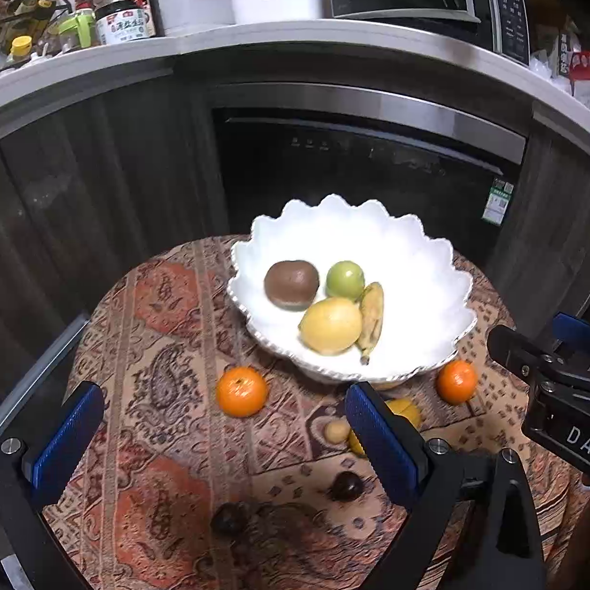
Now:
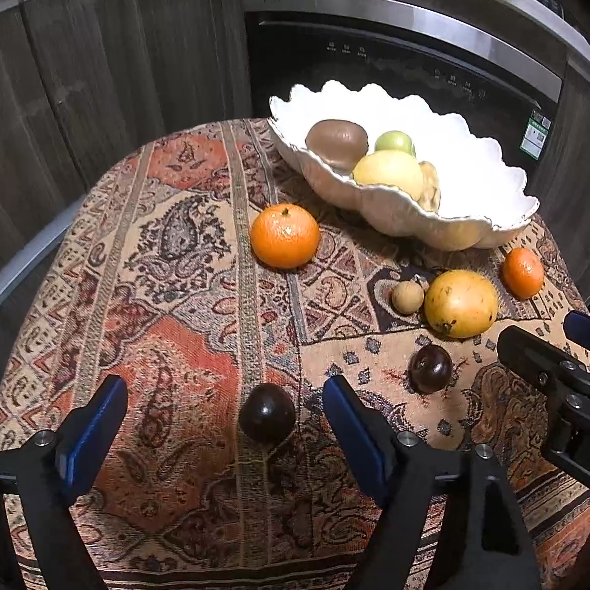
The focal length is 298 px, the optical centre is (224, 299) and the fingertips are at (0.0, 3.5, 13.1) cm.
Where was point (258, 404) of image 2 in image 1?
[221, 517]
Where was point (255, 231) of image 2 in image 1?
[218, 394]
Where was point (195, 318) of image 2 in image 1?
[180, 456]
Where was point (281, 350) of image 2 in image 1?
[239, 478]
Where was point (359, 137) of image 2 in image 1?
[311, 278]
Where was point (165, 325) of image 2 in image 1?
[160, 461]
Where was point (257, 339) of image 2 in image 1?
[222, 470]
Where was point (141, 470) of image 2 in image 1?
[153, 552]
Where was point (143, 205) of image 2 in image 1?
[133, 351]
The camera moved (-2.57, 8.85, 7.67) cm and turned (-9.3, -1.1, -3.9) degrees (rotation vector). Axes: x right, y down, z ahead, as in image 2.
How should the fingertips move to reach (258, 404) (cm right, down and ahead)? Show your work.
Match in image 1: (221, 517)
Lens distortion: too large to triangulate
Estimated depth ~ 13.4 cm
Right of the camera ~ 1.6 cm
Down from the camera ~ 5.0 cm
From the fingertips = (right, down, depth) - fingertips = (1.6, 5.0, 13.4) - (0.0, 3.5, 13.1) = (1.6, 1.5, 0.3) cm
Between the fingers? maybe
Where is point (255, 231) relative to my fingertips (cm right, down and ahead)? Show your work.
Match in image 1: (218, 394)
Lens distortion: small
With the camera's turn undone = (218, 394) rotated by (9.3, 1.1, 3.9) degrees = (219, 343)
Parallax in y = 343 - 231 = 112 px
Pixels from centre = 343 - 299 = 44 px
Depth = (focal length * move down - pixels from centre * move ahead) / parallax = (298 * 8.85 - 44 * 7.67) / 112 = (2637.3 - 337.48) / 112 = 2299.82 / 112 = 20.5 cm
Right of the camera = (x - centre x) * depth / focal length = (255 - 224) * 20.5 / 298 = 2.1 cm
Down from the camera = (y - centre y) * depth / focal length = (231 - 299) * 20.5 / 298 = -4.7 cm
From the fingertips = (right, down, depth) - fingertips = (2.1, -4.7, 20.5) - (0.0, 3.5, 13.1) = (2.1, -8.2, 7.4) cm
Between the fingers? no
